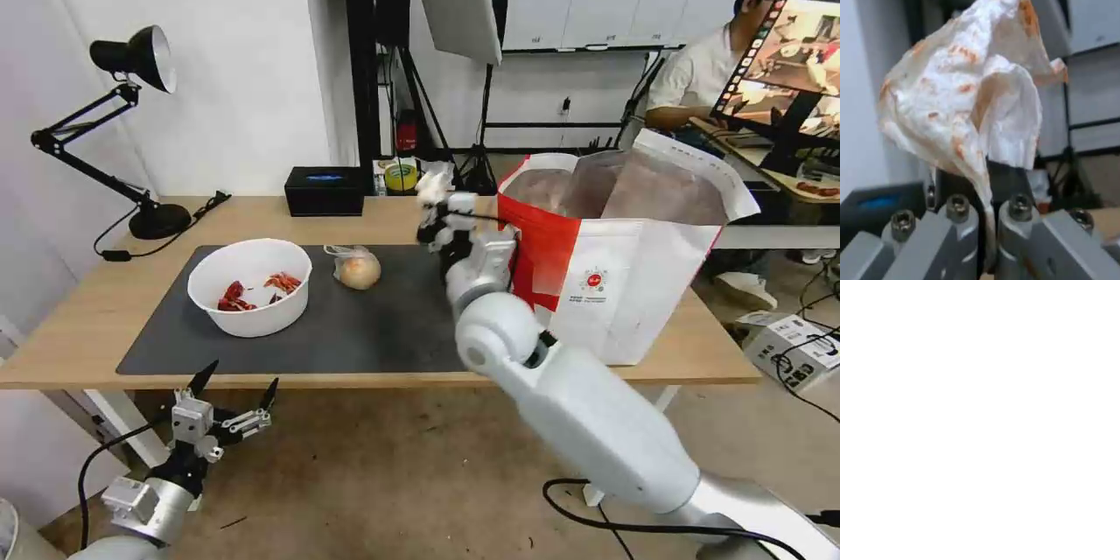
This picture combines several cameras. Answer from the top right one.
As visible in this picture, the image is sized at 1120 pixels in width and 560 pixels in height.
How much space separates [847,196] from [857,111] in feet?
0.531

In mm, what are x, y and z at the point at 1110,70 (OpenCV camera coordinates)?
(1163, -476, 2617)

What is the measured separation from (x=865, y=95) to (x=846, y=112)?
63 mm

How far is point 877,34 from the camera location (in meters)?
0.655

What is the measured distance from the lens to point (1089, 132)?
2.771 meters

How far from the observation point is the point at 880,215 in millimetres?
555

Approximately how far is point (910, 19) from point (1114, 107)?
246.1cm

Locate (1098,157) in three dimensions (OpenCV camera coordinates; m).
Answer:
(1.146, 0.130, 2.821)

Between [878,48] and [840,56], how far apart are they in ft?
0.310

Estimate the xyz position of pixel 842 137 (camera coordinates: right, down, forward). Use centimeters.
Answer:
(-34.6, -0.5, 65.0)

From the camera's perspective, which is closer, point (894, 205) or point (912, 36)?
point (894, 205)

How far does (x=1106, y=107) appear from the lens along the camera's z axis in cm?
270.2

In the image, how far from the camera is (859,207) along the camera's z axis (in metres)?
0.593

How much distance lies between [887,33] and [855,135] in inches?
8.71

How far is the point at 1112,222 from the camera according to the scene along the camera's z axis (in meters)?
0.598

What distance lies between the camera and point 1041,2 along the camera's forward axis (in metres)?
1.431

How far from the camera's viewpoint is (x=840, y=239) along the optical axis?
0.564 meters

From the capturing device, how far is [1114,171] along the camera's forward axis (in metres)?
2.574

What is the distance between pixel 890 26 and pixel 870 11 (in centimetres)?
9.3
